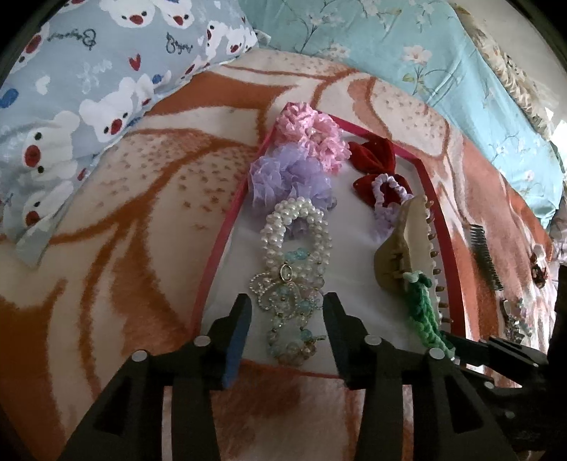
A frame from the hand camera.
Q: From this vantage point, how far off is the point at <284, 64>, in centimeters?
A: The point at <284, 64> sits about 38.7cm away.
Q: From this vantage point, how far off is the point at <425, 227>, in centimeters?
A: The point at <425, 227> sits about 17.7cm away.
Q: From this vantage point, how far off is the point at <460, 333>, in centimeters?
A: The point at <460, 333> sits about 15.5cm away.
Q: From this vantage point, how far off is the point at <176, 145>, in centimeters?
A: The point at <176, 145> sits about 23.0cm away.
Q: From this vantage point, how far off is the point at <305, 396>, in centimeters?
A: The point at <305, 396> sits about 12.4cm away.
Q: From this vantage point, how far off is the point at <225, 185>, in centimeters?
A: The point at <225, 185> sits about 21.2cm away.
